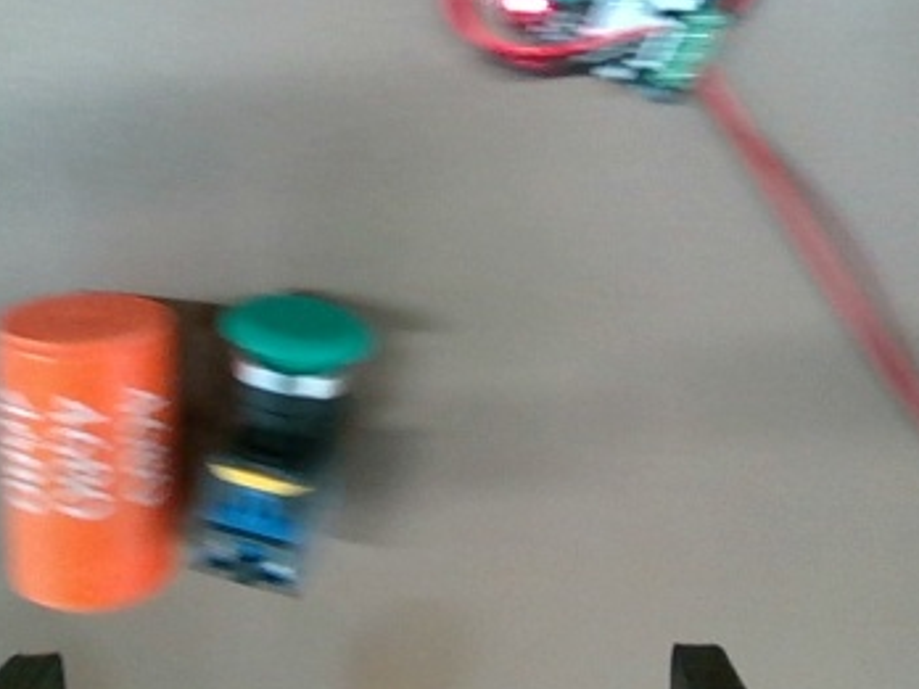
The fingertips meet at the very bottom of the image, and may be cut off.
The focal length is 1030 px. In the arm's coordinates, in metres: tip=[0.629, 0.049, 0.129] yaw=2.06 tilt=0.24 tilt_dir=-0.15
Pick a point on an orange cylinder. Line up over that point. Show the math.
Orange cylinder: at (83, 447)
Going straight down, the gripper lands at: (472, 369)
Error right in the picture ≈ -0.100 m
Error up in the picture ≈ -0.010 m
Picture right, in the arm's axes = (cos(yaw), sin(yaw)) = (cos(2.06), sin(2.06)) = (-0.470, 0.883)
Picture up, in the arm's axes = (-sin(yaw), cos(yaw)) = (-0.883, -0.470)
Move = error right * picture right + error up * picture up = -0.100 * (-0.470, 0.883) + (-0.010) * (-0.883, -0.470) = (0.056, -0.084) m
New position = tip + move = (0.629, 0.049) + (0.056, -0.084) = (0.685, -0.035) m
Distance to move = sqrt(0.056^2 + (-0.084)^2) = 0.101 m
Lined up to begin with (within 0.02 m)? 0.101 >= 0.02, so no
